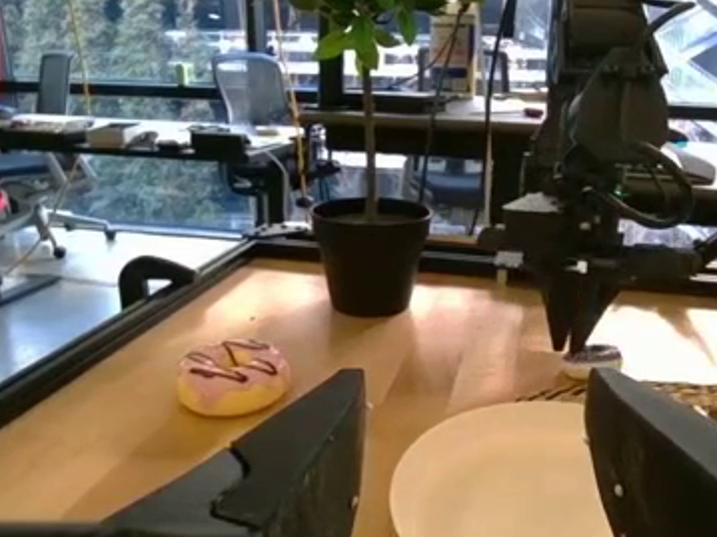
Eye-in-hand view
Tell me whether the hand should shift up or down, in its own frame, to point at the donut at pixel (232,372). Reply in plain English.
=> Move down.
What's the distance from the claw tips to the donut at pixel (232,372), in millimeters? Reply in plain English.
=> Close to 359 mm.
